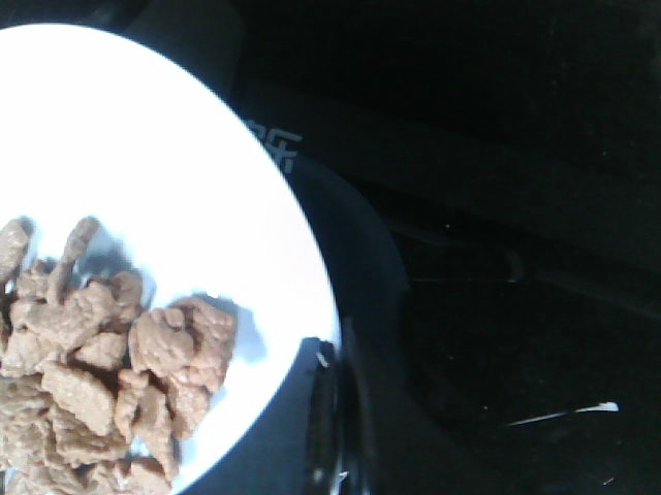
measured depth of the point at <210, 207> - 13.0cm
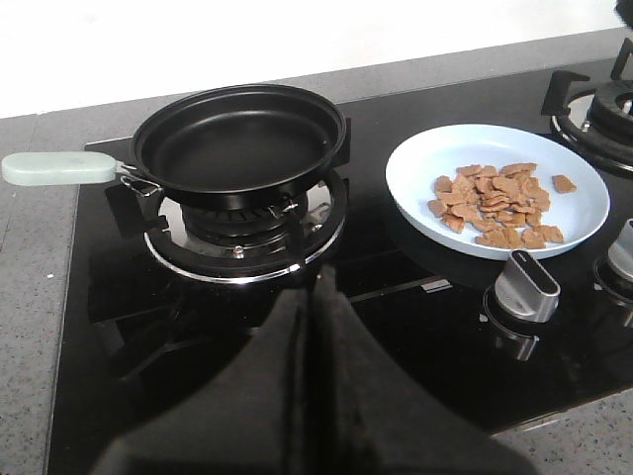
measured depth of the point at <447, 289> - 36.7cm
